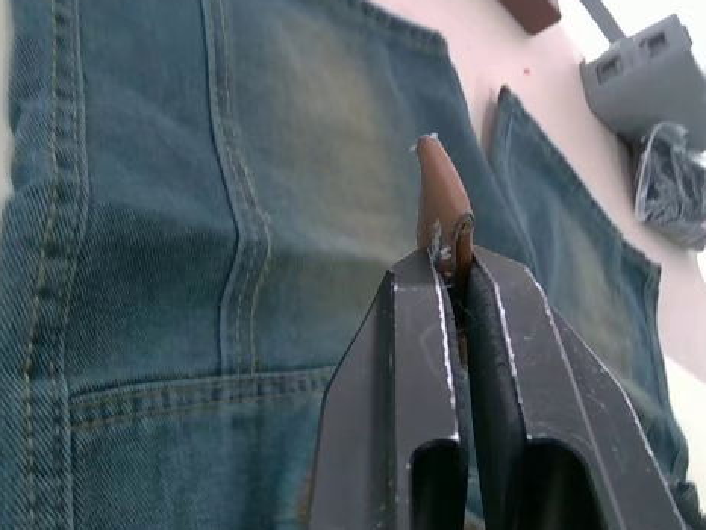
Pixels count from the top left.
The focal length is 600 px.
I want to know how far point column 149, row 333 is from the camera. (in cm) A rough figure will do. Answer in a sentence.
The camera sees point column 149, row 333 at a depth of 20 centimetres.
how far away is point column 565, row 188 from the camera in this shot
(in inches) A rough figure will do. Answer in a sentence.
The distance from the camera to point column 565, row 188 is 19 inches.
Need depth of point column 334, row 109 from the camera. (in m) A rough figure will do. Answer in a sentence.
In this image, the depth of point column 334, row 109 is roughly 0.31 metres.
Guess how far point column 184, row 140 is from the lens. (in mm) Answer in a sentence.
Point column 184, row 140 has a depth from the camera of 232 millimetres.
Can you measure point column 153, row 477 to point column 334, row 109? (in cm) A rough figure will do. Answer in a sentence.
The straight-line distance between point column 153, row 477 and point column 334, row 109 is 20 centimetres.
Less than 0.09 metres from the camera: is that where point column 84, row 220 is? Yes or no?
No
